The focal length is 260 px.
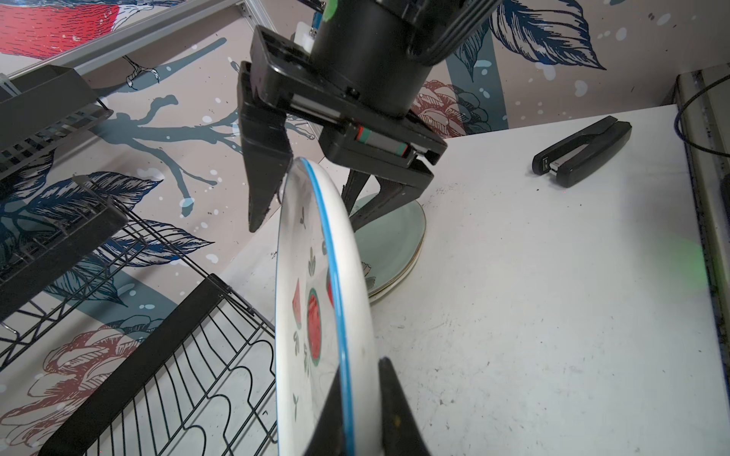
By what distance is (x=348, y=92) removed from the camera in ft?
0.382

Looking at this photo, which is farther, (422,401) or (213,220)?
(213,220)

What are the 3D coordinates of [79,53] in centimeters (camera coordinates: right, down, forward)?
(-45.2, -25.1, 40.8)

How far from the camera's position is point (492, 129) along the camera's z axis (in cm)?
54.5

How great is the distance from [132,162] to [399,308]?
0.579m

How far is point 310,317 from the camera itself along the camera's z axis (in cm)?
16.2

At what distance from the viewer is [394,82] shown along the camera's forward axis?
0.115m

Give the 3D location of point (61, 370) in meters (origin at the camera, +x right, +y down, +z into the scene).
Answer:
(-0.534, 0.245, 0.453)

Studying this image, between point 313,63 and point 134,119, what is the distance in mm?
589

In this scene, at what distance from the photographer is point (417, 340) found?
0.276 metres

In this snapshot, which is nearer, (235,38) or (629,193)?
(629,193)

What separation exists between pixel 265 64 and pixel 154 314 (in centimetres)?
64.8

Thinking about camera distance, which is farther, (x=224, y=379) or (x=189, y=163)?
(x=189, y=163)

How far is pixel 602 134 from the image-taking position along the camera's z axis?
0.315 metres

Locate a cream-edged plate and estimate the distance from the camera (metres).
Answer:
(398, 282), 0.340 metres

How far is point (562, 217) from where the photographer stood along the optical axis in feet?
0.965

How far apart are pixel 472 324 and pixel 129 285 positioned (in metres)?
0.634

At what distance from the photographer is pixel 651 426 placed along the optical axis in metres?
0.167
